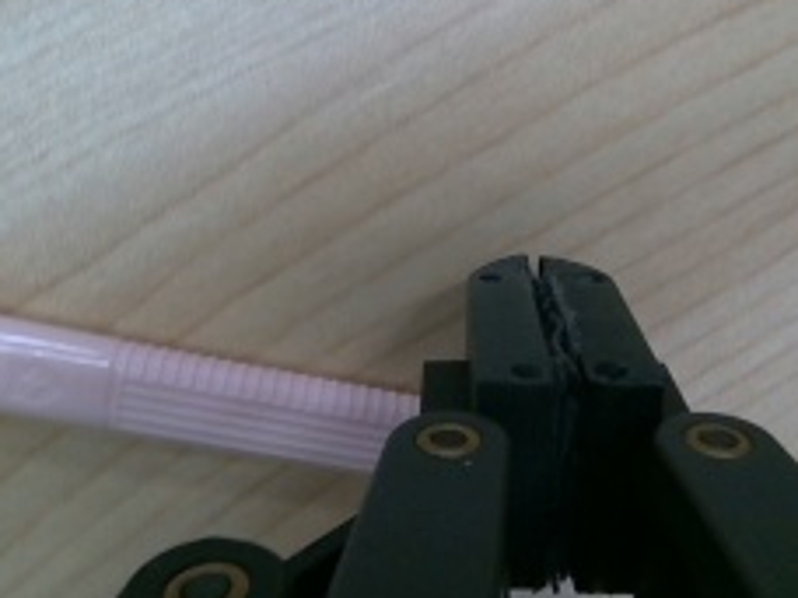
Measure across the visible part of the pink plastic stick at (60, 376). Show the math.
Real size ≈ 1.2 cm
Endpoints: (53, 417), (69, 331)
Size in the image = sqrt((69 - 53)^2 + (417 - 331)^2) = 87 px
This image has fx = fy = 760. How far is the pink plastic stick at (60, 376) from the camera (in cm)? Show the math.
Distance from the camera = focal length * real size / size in the image = 760 * 1.2 / 87 = 10.5 cm
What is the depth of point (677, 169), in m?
0.112
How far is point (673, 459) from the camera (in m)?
0.071
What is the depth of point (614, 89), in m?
0.108
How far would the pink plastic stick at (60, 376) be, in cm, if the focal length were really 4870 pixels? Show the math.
Distance from the camera = focal length * real size / size in the image = 4870 * 1.2 / 87 = 67.2 cm
